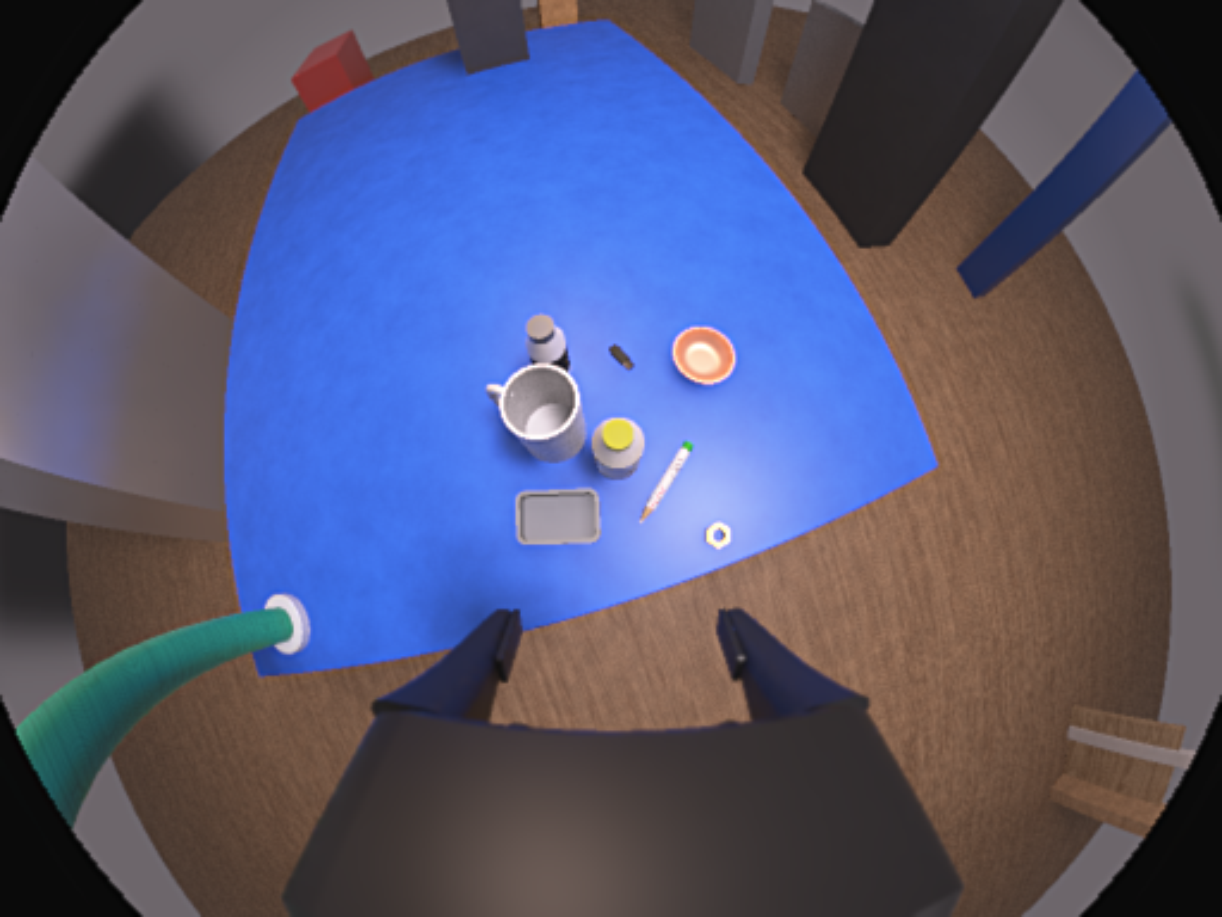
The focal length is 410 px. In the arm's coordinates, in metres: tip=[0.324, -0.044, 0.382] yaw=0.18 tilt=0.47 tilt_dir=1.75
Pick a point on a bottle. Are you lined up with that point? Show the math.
Bottle: at (616, 447)
Spot straight below the gripper: (615, 565)
Error right in the picture ~ 0.001 m
Error up in the picture ~ 0.115 m
Picture right, in the arm's axes = (cos(yaw), sin(yaw)) = (cos(0.18), sin(0.18)) = (0.984, 0.179)
Picture up, in the arm's axes = (-sin(yaw), cos(yaw)) = (-0.179, 0.984)
Move = error right * picture right + error up * picture up = 0.001 * (0.984, 0.179) + 0.115 * (-0.179, 0.984) = (-0.020, 0.113) m
Goal = tip + move = (0.324, -0.044) + (-0.020, 0.113) = (0.304, 0.069) m
Distance to move = sqrt((-0.020)**2 + 0.113**2) = 0.115 m
Lined up (within 0.02 m)? 0.115 >= 0.02, so no
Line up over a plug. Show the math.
Plug: at (621, 357)
Spot straight below the gripper: (615, 565)
Error right in the picture ~ 0.008 m
Error up in the picture ~ 0.259 m
Picture right, in the arm's axes = (cos(yaw), sin(yaw)) = (cos(0.18), sin(0.18)) = (0.984, 0.179)
Picture up, in the arm's axes = (-sin(yaw), cos(yaw)) = (-0.179, 0.984)
Move = error right * picture right + error up * picture up = 0.008 * (0.984, 0.179) + 0.259 * (-0.179, 0.984) = (-0.038, 0.256) m
Goal = tip + move = (0.324, -0.044) + (-0.038, 0.256) = (0.286, 0.212) m
Distance to move = sqrt((-0.038)**2 + 0.256**2) = 0.259 m
Lined up already (within 0.02 m)? 0.259 >= 0.02, so no
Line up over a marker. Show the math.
Marker: at (667, 478)
Spot straight below the gripper: (615, 565)
Error right in the picture ~ 0.060 m
Error up in the picture ~ 0.100 m
Picture right, in the arm's axes = (cos(yaw), sin(yaw)) = (cos(0.18), sin(0.18)) = (0.984, 0.179)
Picture up, in the arm's axes = (-sin(yaw), cos(yaw)) = (-0.179, 0.984)
Move = error right * picture right + error up * picture up = 0.060 * (0.984, 0.179) + 0.100 * (-0.179, 0.984) = (0.041, 0.109) m
Goal = tip + move = (0.324, -0.044) + (0.041, 0.109) = (0.365, 0.065) m
Distance to move = sqrt(0.041**2 + 0.109**2) = 0.116 m
Lined up already (within 0.02 m)? 0.116 >= 0.02, so no
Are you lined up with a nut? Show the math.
Nut: at (724, 538)
Spot straight below the gripper: (615, 565)
Error right in the picture ~ 0.126 m
Error up in the picture ~ 0.029 m
Picture right, in the arm's axes = (cos(yaw), sin(yaw)) = (cos(0.18), sin(0.18)) = (0.984, 0.179)
Picture up, in the arm's axes = (-sin(yaw), cos(yaw)) = (-0.179, 0.984)
Move = error right * picture right + error up * picture up = 0.126 * (0.984, 0.179) + 0.029 * (-0.179, 0.984) = (0.119, 0.051) m
Goal = tip + move = (0.324, -0.044) + (0.119, 0.051) = (0.443, 0.007) m
Distance to move = sqrt(0.119**2 + 0.051**2) = 0.129 m
Lined up (within 0.02 m)? 0.129 >= 0.02, so no
